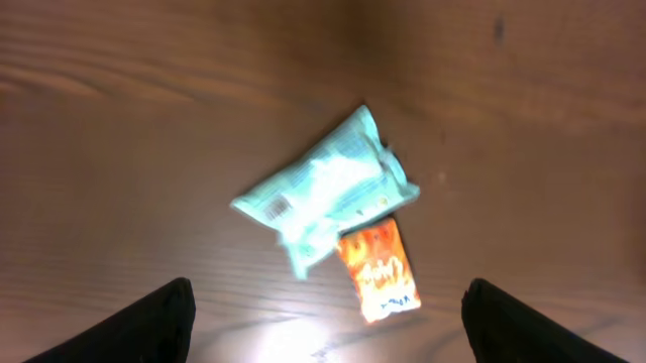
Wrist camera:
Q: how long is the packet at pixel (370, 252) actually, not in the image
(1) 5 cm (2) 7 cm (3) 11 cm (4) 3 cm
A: 2
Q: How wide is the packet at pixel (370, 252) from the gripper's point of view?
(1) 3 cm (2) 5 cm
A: 2
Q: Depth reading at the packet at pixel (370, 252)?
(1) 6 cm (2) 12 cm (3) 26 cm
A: 3
